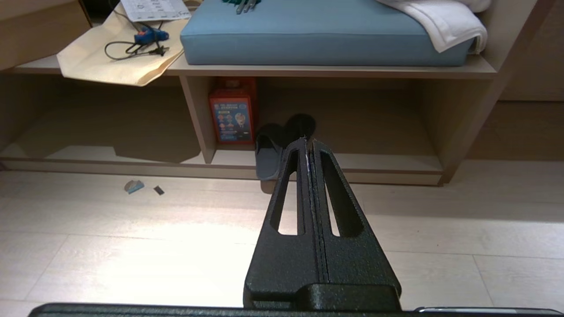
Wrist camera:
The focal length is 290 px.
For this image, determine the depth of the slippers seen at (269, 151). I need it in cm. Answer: 100.8 cm
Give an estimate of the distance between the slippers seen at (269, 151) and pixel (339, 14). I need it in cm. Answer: 47.7 cm
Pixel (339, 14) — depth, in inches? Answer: 29.1 in
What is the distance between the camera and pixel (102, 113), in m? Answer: 1.224 m
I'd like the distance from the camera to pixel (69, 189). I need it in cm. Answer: 103.7 cm
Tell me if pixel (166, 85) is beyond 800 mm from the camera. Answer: yep
